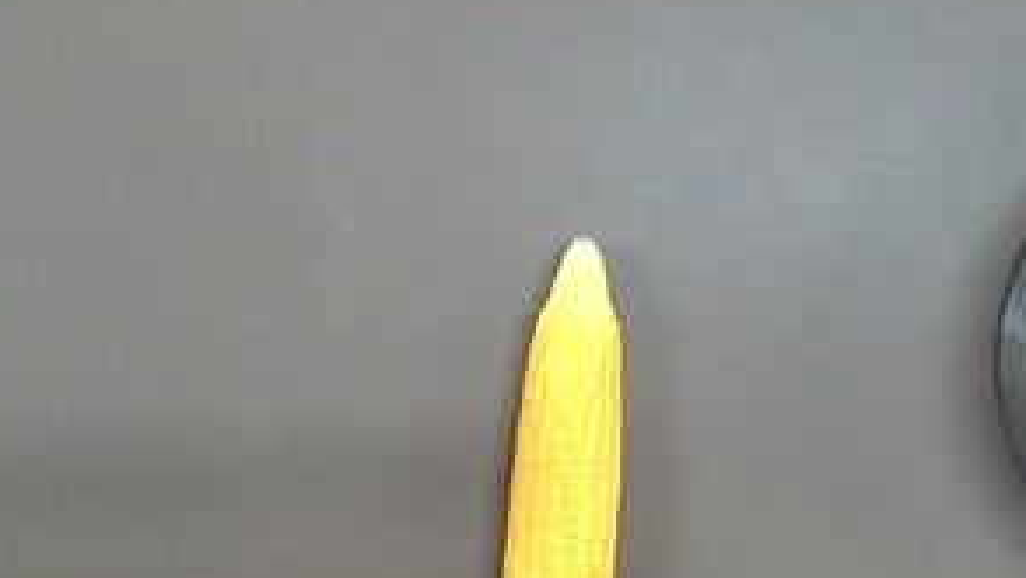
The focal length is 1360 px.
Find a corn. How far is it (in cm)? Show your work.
Pixel: (558, 569)
Opposite edges: (517, 462), (618, 472)
Size in the image = √((618 - 517)² + (472 - 462)²) = 101 px
True size ≈ 4.5 cm
Depth = focal length · true size / size in the image = 1360 · 4.5 / 101 = 60.6 cm
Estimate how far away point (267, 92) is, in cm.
61.0
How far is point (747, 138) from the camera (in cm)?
61.2
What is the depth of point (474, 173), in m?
0.616
